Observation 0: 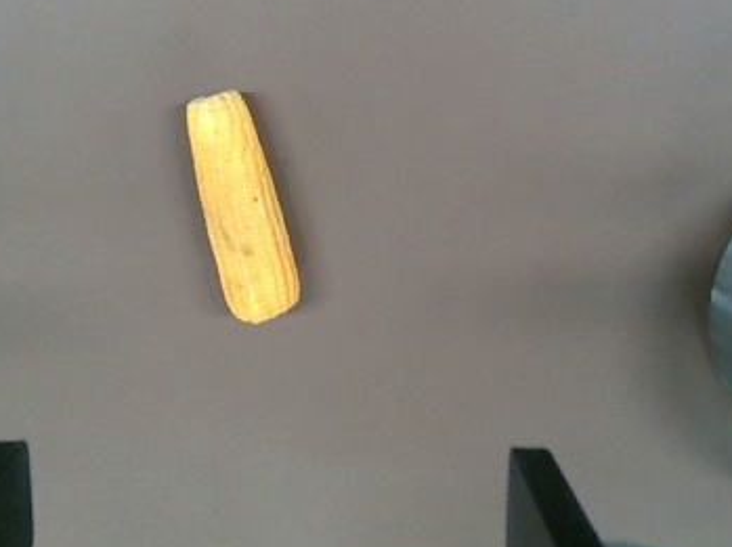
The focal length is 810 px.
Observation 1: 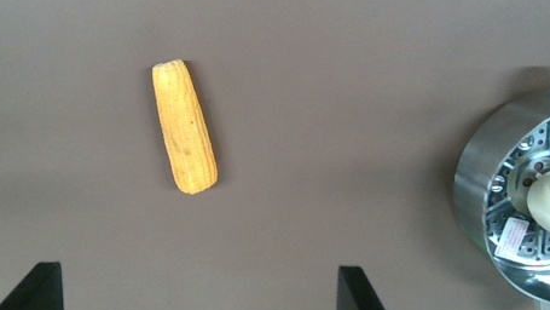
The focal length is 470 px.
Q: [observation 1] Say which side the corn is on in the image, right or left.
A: left
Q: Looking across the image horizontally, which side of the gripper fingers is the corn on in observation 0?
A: left
